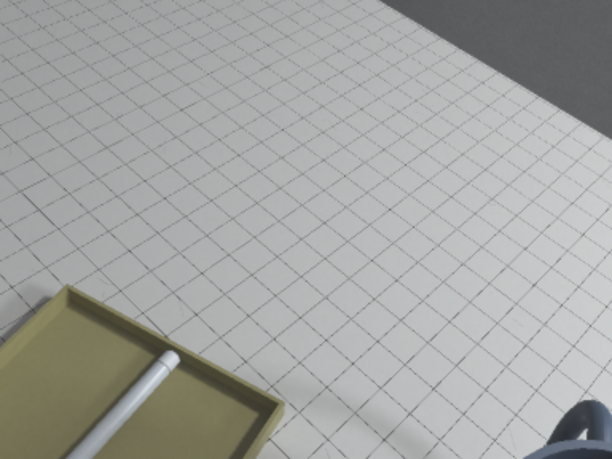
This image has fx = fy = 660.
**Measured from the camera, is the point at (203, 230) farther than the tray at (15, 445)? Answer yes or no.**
Yes

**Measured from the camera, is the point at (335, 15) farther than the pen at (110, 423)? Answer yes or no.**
Yes

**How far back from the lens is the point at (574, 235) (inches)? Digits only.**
16.4

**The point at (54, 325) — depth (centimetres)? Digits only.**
34.9

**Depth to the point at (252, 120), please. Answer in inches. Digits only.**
18.4

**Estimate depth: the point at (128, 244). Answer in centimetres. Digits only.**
39.0

